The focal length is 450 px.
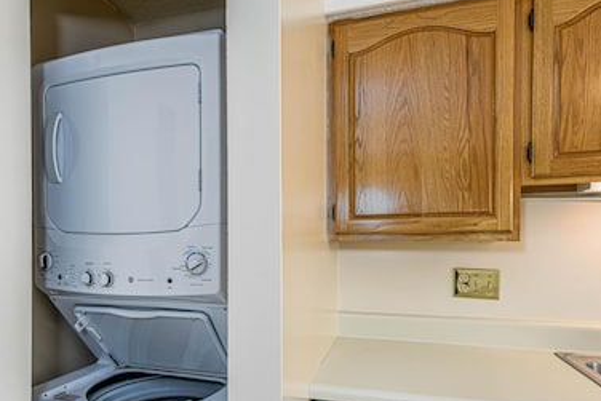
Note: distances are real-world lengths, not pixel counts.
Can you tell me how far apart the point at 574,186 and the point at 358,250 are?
31.8 inches

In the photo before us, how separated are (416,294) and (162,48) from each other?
1.32 metres

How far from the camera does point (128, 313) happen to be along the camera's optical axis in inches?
59.7

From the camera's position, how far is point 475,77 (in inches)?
62.0

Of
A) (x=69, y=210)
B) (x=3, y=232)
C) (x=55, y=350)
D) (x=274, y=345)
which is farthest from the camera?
(x=55, y=350)

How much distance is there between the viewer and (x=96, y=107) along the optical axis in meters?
1.48

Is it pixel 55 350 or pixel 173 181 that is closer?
pixel 173 181

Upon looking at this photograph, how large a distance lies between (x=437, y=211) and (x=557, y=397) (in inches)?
25.9

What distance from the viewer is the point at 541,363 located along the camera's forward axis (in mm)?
1490

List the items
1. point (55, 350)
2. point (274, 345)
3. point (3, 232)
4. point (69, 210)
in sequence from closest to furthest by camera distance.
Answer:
point (274, 345) < point (3, 232) < point (69, 210) < point (55, 350)

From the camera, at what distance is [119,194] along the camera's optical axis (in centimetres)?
142

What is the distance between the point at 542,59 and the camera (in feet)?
4.96

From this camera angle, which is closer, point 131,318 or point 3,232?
point 3,232

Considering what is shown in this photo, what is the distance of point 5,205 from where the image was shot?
1.26m

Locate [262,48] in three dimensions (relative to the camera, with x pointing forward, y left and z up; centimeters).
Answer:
(110, 9, 36)

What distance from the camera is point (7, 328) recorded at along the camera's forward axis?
124 centimetres

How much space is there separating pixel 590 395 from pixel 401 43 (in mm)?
1236

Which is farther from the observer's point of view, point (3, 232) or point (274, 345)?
point (3, 232)

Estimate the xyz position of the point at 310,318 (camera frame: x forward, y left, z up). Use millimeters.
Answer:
(1409, -31, -379)

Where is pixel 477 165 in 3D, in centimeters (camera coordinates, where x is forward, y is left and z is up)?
(156, -59, 11)

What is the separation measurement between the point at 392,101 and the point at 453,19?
1.05 feet

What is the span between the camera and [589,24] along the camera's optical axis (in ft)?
4.84

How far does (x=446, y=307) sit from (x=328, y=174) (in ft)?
2.37
